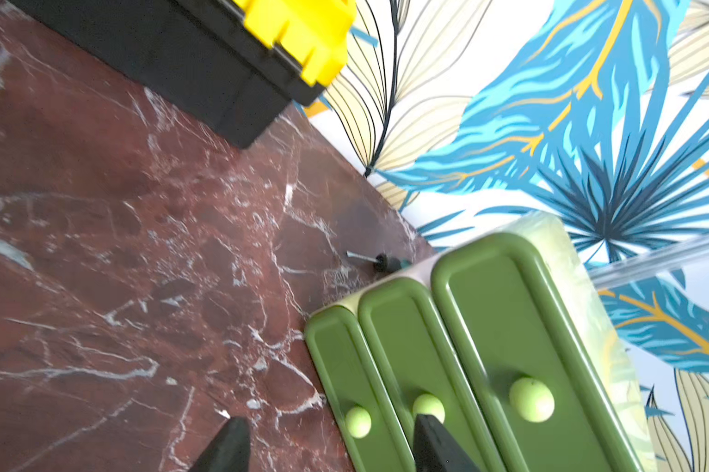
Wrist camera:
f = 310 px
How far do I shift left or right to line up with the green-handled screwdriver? 8.2 cm right
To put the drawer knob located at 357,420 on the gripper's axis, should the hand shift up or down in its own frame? down
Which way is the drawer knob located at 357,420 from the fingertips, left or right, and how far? 2.5 cm right
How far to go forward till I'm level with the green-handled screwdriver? 34.3 cm
